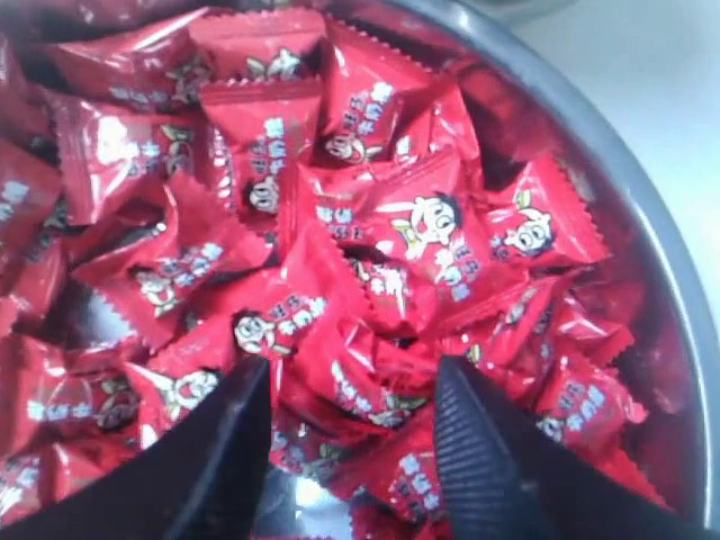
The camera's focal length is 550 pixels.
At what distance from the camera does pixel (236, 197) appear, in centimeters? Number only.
14.0
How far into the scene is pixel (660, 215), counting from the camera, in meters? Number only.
0.129
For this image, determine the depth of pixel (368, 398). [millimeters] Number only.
127
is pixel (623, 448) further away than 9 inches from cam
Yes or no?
No.
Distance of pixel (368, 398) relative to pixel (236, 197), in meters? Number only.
0.059
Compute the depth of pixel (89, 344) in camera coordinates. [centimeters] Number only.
13.9
